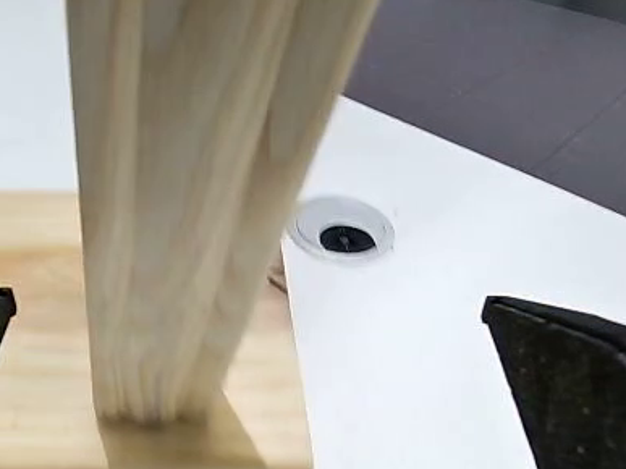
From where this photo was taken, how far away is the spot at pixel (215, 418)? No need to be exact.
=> 6 in
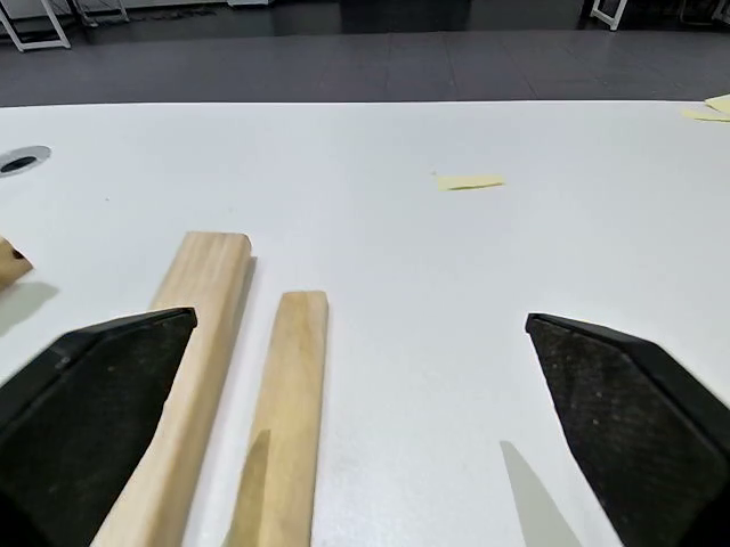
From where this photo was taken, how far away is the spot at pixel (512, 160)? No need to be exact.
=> 11 in
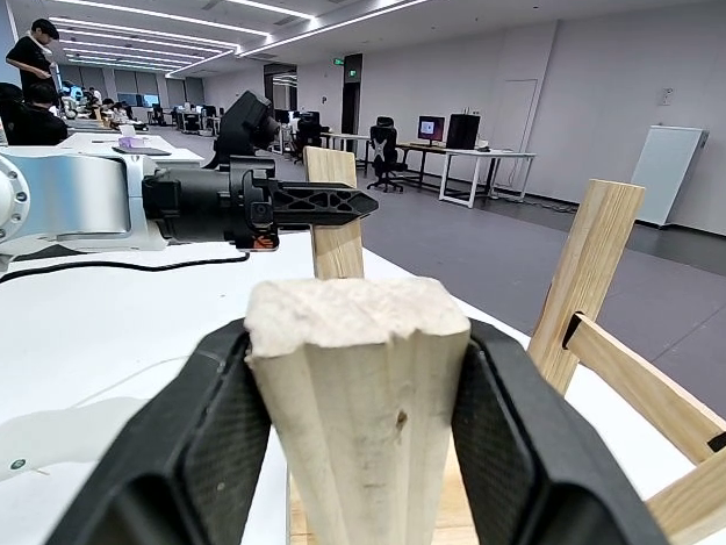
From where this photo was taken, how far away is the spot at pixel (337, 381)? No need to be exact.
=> 3 in
